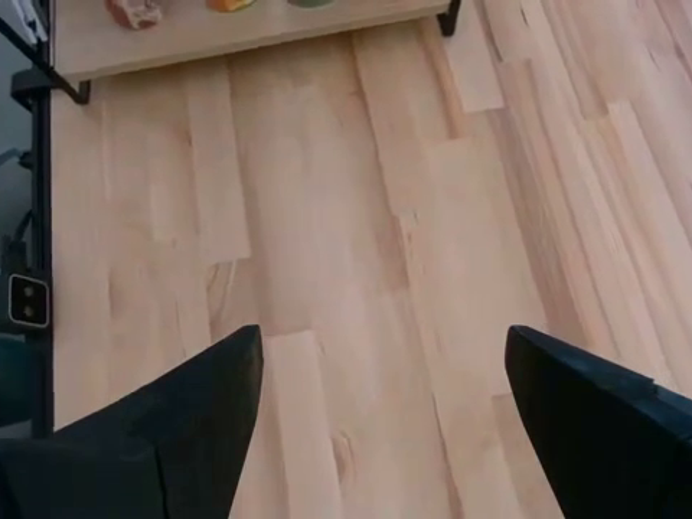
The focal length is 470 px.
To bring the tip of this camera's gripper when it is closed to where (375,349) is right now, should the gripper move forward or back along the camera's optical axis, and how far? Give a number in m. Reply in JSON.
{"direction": "forward", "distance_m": 0.304}

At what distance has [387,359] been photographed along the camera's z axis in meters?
0.410

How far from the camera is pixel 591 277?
41.9 centimetres

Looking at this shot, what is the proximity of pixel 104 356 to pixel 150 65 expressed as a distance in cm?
28.9

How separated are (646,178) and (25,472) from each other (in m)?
0.520

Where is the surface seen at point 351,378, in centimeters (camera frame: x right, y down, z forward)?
(0.4, 10.4, 40.7)

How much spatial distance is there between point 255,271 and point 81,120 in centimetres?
26.2

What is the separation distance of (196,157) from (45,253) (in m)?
0.175

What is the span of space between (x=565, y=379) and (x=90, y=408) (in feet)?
1.443

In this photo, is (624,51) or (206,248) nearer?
(206,248)

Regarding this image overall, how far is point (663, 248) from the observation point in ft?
1.388

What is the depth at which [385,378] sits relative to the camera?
15.97 inches

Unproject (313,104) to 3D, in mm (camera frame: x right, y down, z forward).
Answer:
(-33, -160, 487)

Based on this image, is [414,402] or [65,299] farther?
[65,299]

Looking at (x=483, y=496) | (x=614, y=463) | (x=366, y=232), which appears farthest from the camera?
(x=366, y=232)

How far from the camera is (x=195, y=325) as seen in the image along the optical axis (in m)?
0.429

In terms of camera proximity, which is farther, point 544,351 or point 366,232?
point 366,232

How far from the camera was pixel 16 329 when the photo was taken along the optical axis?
403 mm

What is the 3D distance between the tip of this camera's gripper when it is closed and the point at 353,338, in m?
0.312

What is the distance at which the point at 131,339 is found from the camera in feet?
1.407

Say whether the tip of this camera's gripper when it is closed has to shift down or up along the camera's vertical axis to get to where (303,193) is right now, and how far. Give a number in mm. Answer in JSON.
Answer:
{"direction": "up", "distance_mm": 84}

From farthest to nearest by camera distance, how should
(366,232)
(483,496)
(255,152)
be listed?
(255,152), (366,232), (483,496)

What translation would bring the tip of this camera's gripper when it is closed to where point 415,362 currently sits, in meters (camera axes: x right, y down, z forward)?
(0.051, 0.070, 0.299)

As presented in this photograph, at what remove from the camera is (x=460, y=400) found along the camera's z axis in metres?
0.397

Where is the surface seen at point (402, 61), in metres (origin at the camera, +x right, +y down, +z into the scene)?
(0.060, -0.209, 0.495)

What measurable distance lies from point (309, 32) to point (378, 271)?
247 millimetres

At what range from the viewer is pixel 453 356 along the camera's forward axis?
0.408m
